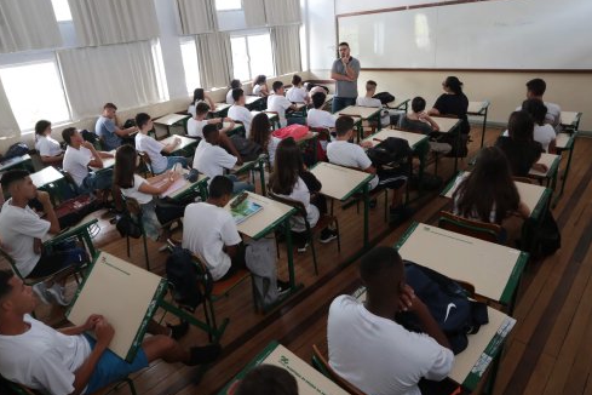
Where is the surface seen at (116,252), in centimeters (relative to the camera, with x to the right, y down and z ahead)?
(-192, 59, 393)

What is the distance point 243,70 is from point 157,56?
2.10m

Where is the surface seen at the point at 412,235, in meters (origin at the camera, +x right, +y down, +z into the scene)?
(0.69, 0.23, 2.32)

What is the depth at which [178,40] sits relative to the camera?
6.92 m

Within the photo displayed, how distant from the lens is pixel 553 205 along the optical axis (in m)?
4.16

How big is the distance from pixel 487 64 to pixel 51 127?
23.7ft

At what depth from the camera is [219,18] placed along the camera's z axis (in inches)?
295

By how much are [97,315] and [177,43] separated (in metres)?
6.25

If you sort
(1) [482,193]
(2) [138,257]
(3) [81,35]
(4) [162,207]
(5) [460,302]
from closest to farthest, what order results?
(5) [460,302]
(1) [482,193]
(4) [162,207]
(2) [138,257]
(3) [81,35]

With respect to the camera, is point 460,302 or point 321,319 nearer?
point 460,302

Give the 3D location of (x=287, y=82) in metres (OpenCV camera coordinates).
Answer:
(-0.22, -2.82, 9.17)

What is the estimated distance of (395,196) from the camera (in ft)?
13.5

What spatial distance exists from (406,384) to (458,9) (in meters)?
6.97

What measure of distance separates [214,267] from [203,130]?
182cm

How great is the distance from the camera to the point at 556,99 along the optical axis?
616 centimetres

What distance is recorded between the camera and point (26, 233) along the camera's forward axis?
2584 millimetres

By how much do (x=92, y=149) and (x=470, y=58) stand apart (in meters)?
6.30

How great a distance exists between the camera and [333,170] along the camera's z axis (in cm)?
351

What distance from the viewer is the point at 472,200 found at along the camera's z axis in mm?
2504

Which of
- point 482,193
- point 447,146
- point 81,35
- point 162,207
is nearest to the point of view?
point 482,193

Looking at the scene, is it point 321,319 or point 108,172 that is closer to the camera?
point 321,319

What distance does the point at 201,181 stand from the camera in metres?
3.56

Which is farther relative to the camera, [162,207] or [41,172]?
[41,172]
